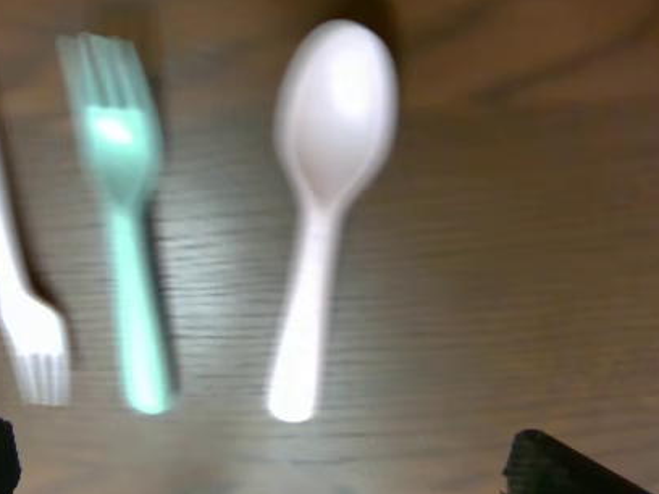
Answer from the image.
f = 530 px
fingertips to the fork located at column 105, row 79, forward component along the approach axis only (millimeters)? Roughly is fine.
110

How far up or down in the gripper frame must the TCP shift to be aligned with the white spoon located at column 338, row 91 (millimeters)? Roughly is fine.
55 up

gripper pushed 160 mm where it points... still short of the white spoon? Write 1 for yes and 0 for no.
0

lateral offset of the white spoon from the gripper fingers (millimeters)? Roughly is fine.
24 right

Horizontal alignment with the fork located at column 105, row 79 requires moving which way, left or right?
left

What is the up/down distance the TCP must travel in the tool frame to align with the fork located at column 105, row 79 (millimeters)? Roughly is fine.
57 up

